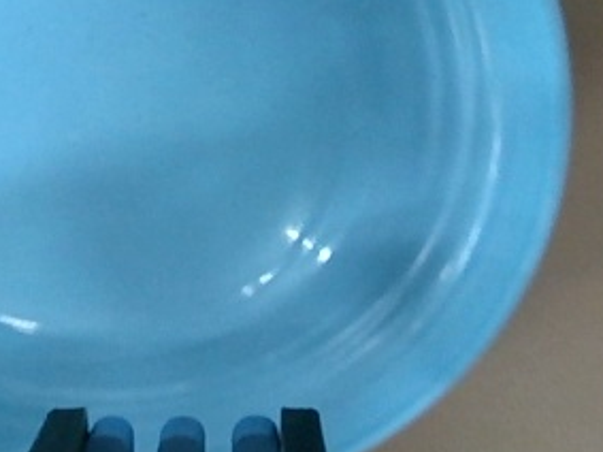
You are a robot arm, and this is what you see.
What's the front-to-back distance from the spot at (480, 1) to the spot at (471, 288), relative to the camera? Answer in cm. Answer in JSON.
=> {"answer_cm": 3}
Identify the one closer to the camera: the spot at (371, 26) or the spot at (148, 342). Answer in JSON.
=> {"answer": "spot at (371, 26)"}
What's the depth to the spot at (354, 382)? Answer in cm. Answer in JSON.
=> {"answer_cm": 20}
